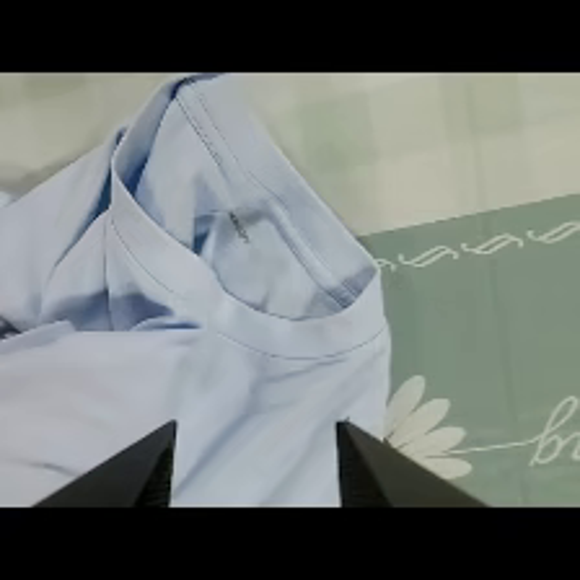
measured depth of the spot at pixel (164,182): 36.1 cm
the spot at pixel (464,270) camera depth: 34.1 cm
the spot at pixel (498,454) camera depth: 35.4 cm
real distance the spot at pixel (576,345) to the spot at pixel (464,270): 7.5 cm
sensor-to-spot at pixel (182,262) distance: 36.3 cm
